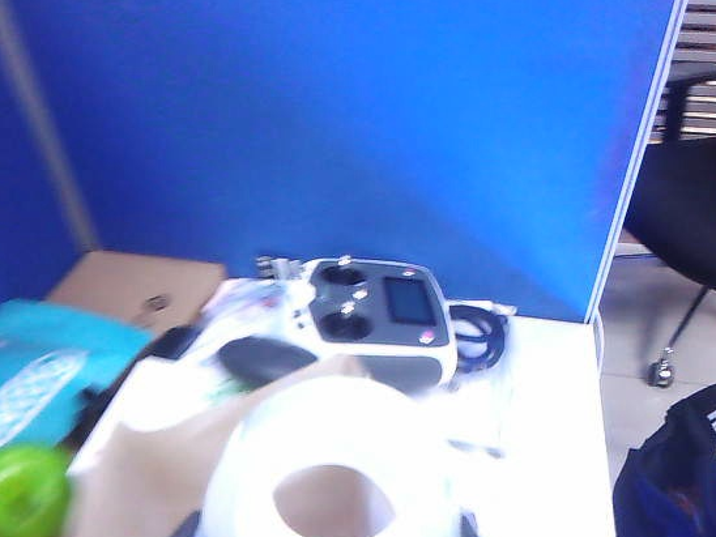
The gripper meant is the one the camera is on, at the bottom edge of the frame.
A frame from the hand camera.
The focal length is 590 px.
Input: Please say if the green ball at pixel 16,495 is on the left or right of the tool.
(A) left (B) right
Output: A
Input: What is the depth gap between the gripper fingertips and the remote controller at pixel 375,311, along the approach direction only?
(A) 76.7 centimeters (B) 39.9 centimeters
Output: B
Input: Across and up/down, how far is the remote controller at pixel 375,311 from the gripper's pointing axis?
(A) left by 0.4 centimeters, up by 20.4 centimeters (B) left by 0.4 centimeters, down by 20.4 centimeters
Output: B
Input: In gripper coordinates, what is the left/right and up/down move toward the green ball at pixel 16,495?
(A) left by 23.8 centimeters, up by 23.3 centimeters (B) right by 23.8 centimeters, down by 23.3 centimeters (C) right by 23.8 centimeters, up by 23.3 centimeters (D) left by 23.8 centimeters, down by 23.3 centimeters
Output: D
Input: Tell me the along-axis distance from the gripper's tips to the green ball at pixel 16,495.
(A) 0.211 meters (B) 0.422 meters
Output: A
